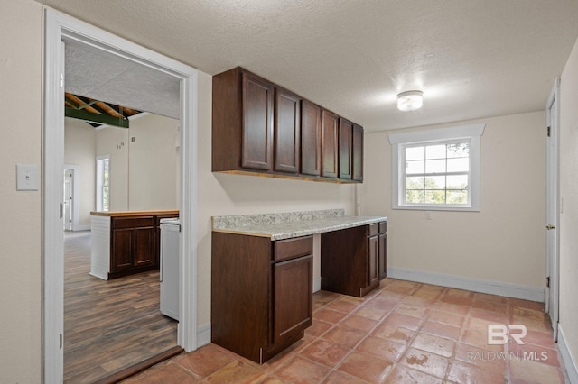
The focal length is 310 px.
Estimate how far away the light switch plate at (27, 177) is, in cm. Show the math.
Endpoints: (27, 164), (27, 191)
Physical size: about 14.3 cm
Apparent size = 191 - 164 = 27 px
Depth = focal length * physical size / apparent size = 310 * 14.3 / 27 = 164.2 cm
